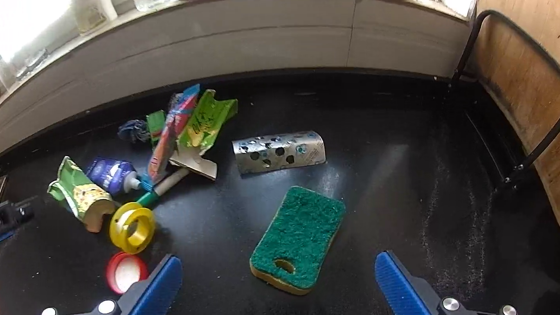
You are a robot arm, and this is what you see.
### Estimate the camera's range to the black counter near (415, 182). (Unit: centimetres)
Close to 28.2 cm.

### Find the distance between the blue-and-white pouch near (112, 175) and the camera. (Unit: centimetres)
About 27.9 cm from the camera.

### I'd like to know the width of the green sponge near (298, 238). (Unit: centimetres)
6.1 cm wide.

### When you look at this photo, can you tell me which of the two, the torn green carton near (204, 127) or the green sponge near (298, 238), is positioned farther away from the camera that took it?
My answer is the torn green carton.

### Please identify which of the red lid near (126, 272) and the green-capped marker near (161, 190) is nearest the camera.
That's the red lid.

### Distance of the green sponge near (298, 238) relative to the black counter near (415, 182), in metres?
Roughly 0.180 m.

